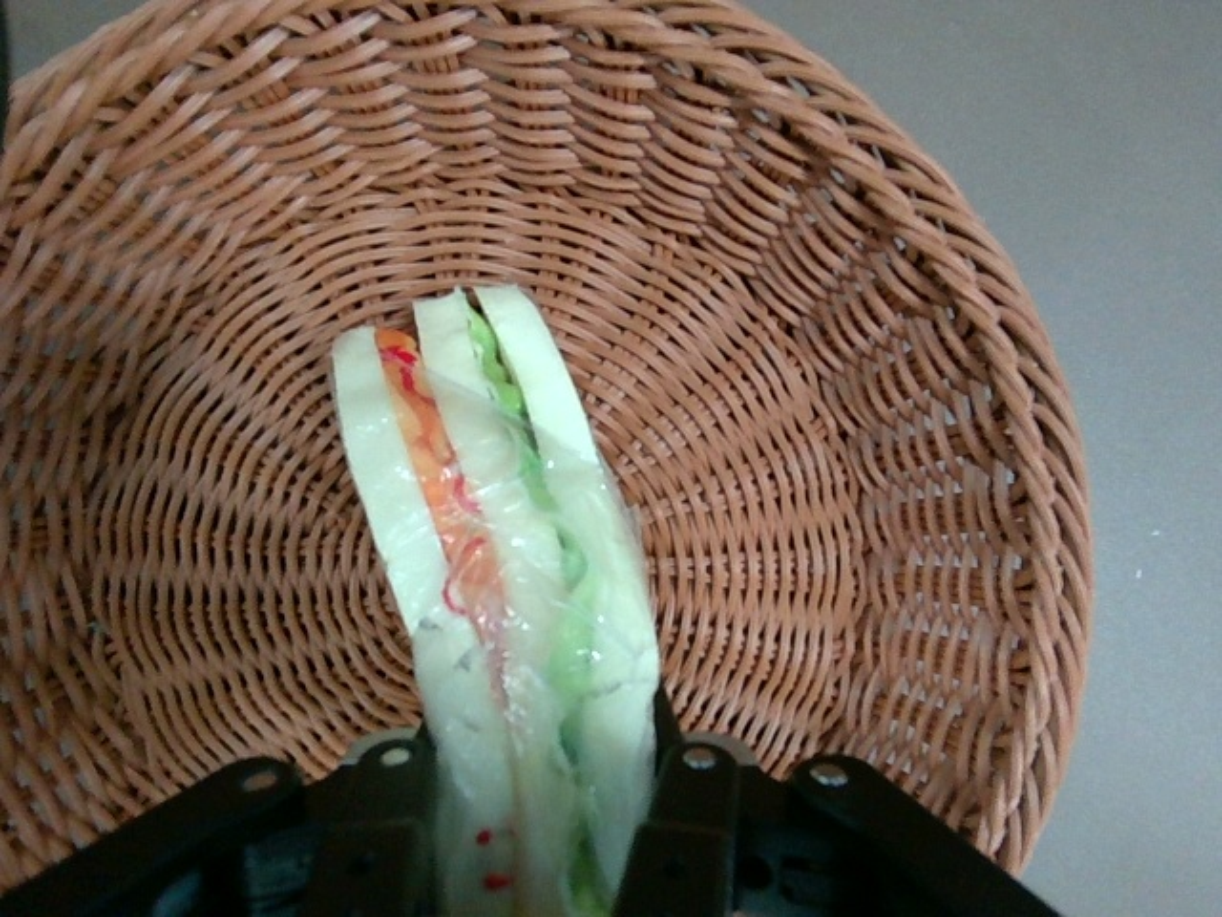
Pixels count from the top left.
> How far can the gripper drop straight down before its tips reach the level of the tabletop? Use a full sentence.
The fingertips are 60 mm off the tabletop.
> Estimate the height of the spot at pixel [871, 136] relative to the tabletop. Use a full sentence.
The spot at pixel [871, 136] is 58 mm above the tabletop.
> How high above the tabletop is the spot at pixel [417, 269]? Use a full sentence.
Relative to the tabletop, the height of the spot at pixel [417, 269] is 16 mm.
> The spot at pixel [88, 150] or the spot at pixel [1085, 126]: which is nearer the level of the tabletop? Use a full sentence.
Of the spot at pixel [88, 150] and the spot at pixel [1085, 126], the spot at pixel [1085, 126] is lower.
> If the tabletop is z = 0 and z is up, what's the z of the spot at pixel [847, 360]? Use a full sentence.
The spot at pixel [847, 360] is 24 mm above the tabletop.
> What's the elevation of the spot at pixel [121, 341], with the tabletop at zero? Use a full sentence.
The spot at pixel [121, 341] is 18 mm above the tabletop.
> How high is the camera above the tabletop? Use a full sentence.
The lens's height over the tabletop is 220 mm.
